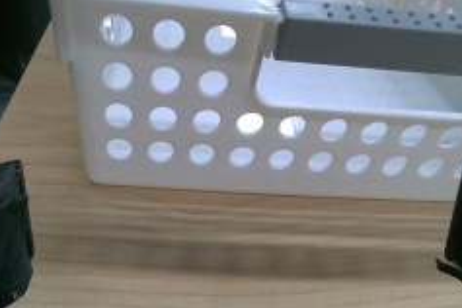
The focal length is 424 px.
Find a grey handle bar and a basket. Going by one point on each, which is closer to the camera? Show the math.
Grey handle bar: pixel (414, 39), depth ≈ 11.4 cm
Basket: pixel (191, 120), depth ≈ 14.9 cm
Depths: 11.4 < 14.9
Closer to the camera: grey handle bar
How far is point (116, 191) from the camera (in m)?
0.164
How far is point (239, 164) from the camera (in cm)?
16.6
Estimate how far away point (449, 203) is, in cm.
18.1
